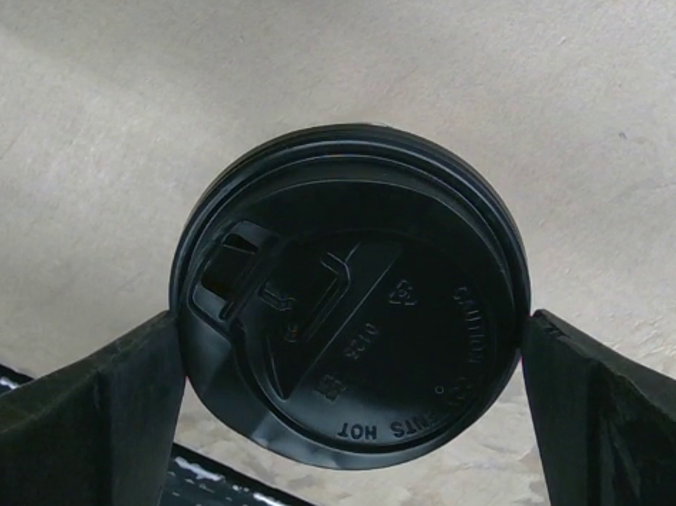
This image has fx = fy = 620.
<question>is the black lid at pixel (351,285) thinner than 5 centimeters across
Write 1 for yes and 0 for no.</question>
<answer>0</answer>
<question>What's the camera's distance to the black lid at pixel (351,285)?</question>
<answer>14 centimeters.</answer>
